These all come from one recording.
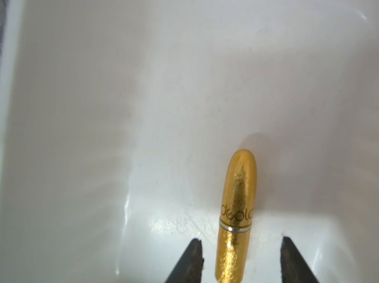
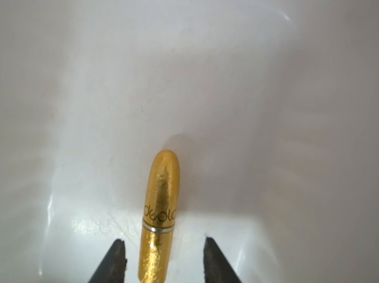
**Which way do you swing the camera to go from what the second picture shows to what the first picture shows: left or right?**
Left.

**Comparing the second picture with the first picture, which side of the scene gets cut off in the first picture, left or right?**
Right.

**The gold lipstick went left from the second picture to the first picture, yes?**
No.

